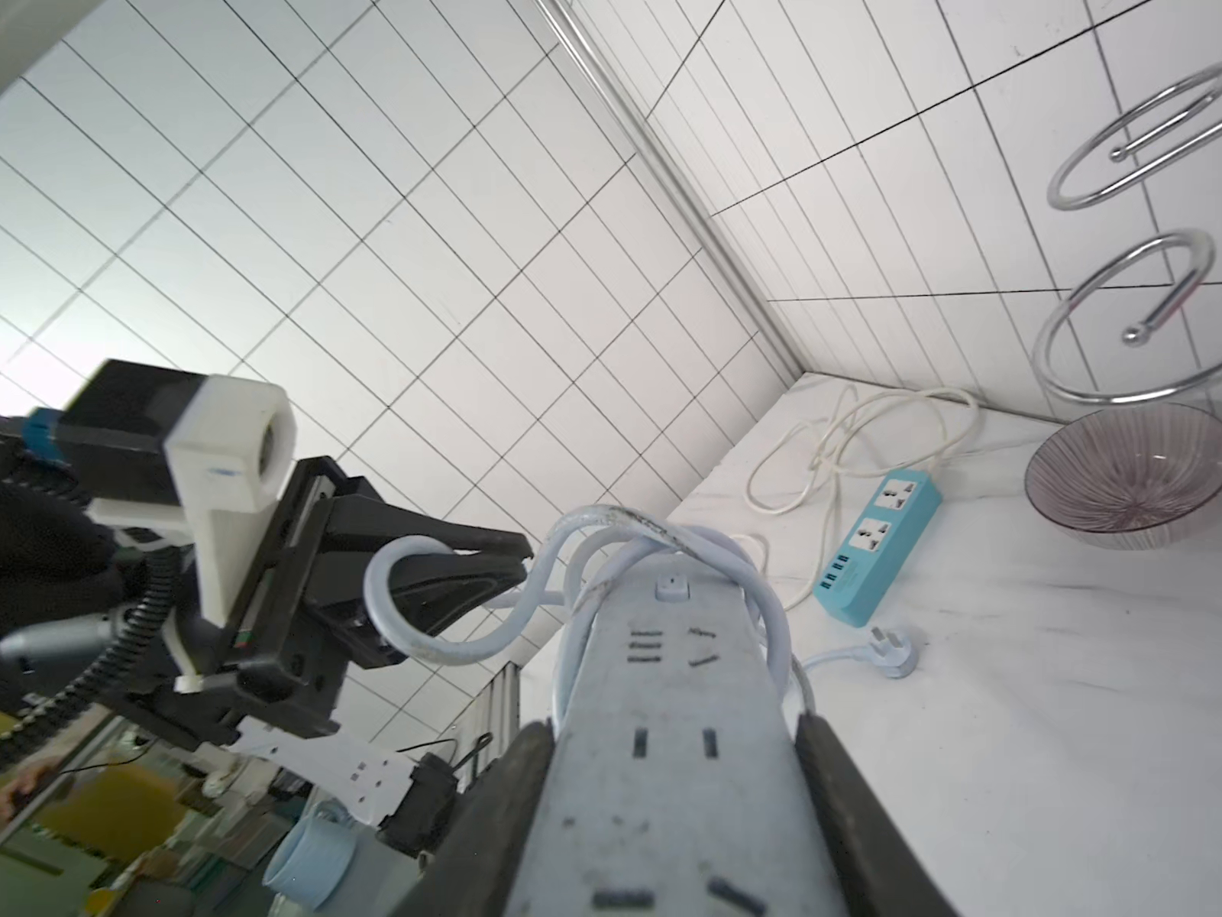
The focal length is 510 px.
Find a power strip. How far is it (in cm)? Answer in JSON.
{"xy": [872, 552], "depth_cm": 49.8}
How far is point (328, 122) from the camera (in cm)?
67.6
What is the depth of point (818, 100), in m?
0.458
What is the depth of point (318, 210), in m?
0.694
